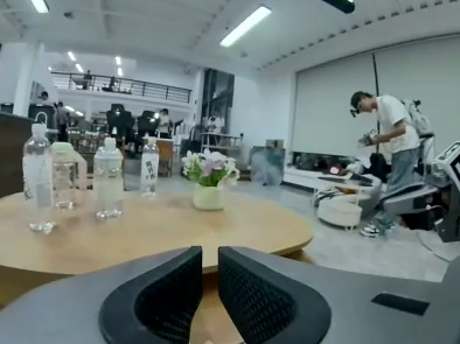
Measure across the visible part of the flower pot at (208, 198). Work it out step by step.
True span ~ 9.3 cm
Opposite edges: (193, 197), (222, 197)
Apparent span = 222 - 193 = 29 px
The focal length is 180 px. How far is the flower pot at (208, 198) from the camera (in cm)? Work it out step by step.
Depth = focal length * true span / apparent span = 180 * 9.3 / 29 = 57.7 cm
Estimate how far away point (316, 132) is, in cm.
316.1
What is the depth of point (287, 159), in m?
3.698
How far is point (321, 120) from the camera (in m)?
3.071
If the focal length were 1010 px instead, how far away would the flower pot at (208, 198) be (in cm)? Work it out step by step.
Depth = focal length * true span / apparent span = 1010 * 9.3 / 29 = 323.9 cm
